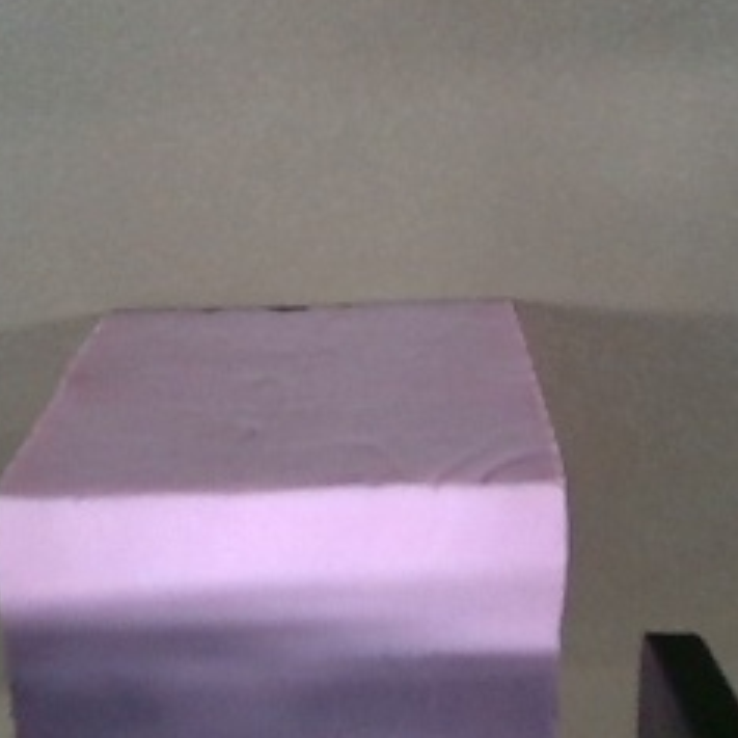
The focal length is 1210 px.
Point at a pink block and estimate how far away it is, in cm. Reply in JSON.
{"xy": [281, 677], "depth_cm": 12.9}
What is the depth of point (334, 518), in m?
0.12
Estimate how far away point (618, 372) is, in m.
0.18
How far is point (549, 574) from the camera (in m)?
0.13
